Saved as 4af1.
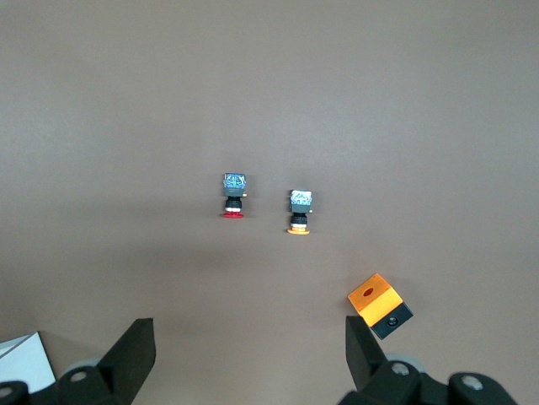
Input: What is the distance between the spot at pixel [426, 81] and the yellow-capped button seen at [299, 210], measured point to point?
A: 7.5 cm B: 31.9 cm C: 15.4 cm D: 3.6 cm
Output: B: 31.9 cm
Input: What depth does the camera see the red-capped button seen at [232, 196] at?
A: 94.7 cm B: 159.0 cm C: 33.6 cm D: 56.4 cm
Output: D: 56.4 cm
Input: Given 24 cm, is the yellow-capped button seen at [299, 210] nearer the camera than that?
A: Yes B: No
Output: B: No
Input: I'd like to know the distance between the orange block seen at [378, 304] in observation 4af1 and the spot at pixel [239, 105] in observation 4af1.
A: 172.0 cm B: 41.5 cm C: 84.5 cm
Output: B: 41.5 cm
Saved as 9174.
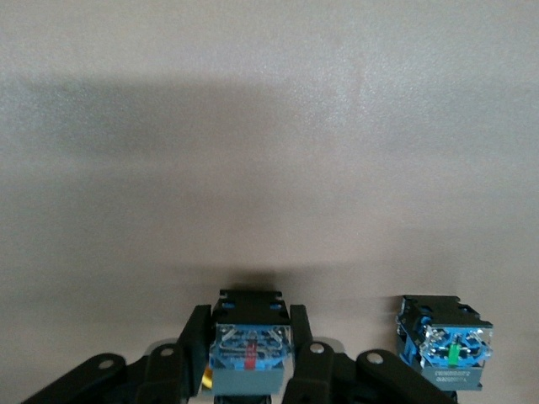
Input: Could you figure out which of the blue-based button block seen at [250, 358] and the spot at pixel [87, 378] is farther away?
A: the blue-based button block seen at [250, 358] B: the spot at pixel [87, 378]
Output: A: the blue-based button block seen at [250, 358]
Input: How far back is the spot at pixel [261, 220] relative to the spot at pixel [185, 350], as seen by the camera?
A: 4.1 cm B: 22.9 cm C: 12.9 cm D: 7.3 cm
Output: A: 4.1 cm
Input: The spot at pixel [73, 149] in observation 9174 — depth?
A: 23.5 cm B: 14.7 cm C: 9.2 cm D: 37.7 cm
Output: B: 14.7 cm
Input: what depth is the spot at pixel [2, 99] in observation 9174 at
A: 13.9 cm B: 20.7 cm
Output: A: 13.9 cm
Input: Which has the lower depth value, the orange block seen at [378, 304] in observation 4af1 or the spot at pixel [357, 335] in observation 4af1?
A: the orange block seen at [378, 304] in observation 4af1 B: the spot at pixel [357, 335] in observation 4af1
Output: B: the spot at pixel [357, 335] in observation 4af1
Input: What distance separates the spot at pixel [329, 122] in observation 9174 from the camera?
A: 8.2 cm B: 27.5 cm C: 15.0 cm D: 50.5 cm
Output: C: 15.0 cm
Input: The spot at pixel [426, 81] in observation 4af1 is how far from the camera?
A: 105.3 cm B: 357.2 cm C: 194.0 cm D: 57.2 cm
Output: D: 57.2 cm
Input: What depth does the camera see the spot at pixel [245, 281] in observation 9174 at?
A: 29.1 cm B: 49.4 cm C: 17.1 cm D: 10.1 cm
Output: C: 17.1 cm
